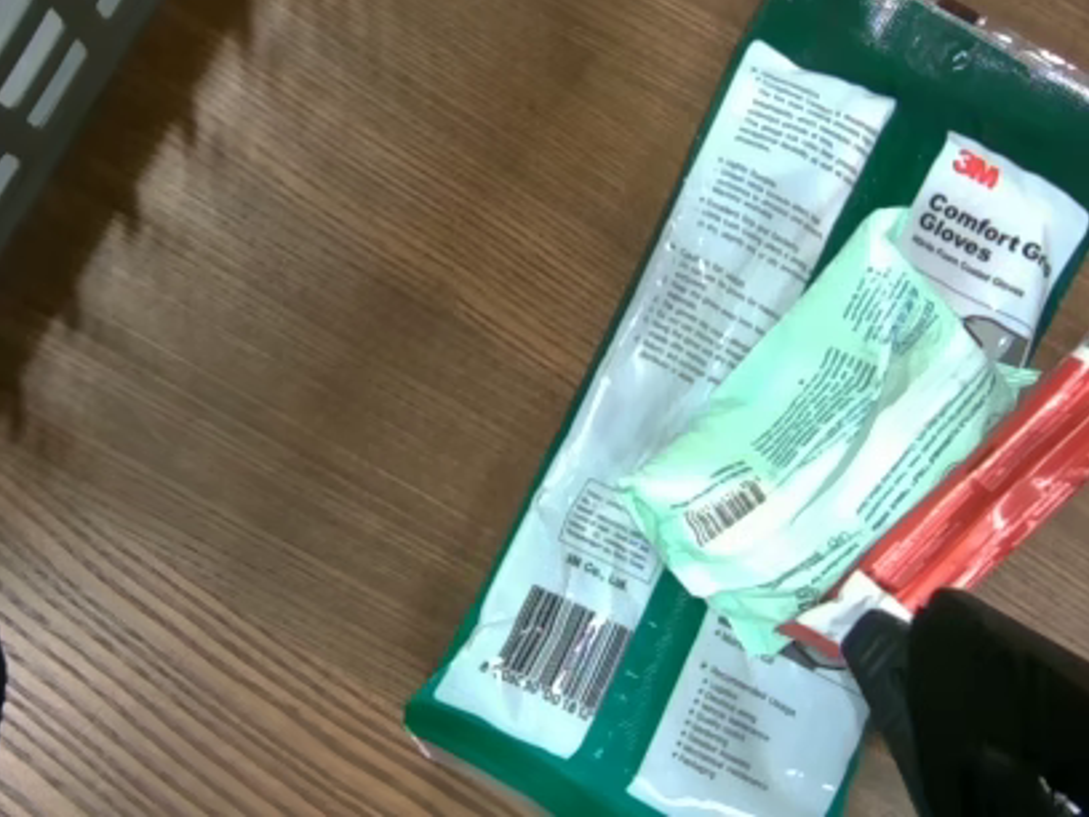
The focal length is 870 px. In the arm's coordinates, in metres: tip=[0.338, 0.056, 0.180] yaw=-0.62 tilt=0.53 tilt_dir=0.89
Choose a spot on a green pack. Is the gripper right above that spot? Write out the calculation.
Green pack: at (599, 698)
Spot straight below the gripper: (434, 484)
Gap right in the image: about 0.052 m
Gap up in the image: about -0.065 m
Image right, in the arm's axes = (cos(yaw), sin(yaw)) = (cos(-0.62), sin(-0.62)) = (0.814, -0.581)
Image up, in the arm's axes = (-sin(yaw), cos(yaw)) = (0.581, 0.814)
Move = gap right * image right + gap up * image up = 0.052 * (0.814, -0.581) + (-0.065) * (0.581, 0.814) = (0.005, -0.083) m
Target = tip + move = (0.338, 0.056) + (0.005, -0.083) = (0.343, -0.027) m
Length of the move = sqrt(0.005^2 + (-0.083)^2) = 0.083 m
Lined up (within 0.02 m)? 0.083 >= 0.02, so no
